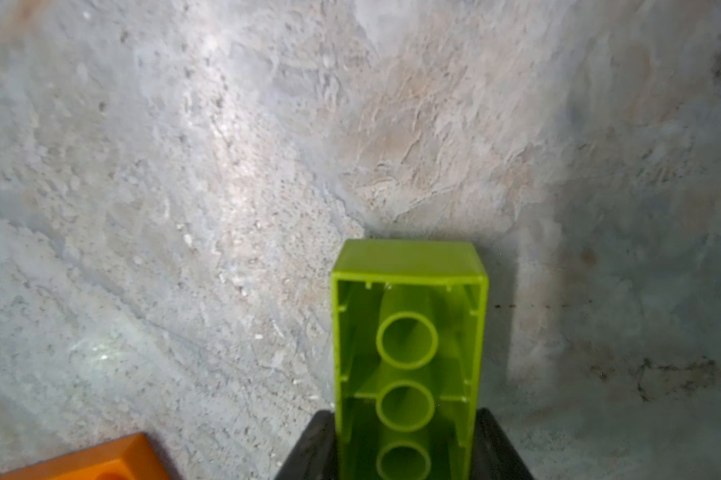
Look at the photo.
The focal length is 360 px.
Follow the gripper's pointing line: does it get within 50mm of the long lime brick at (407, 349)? Yes
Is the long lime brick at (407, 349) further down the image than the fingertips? No
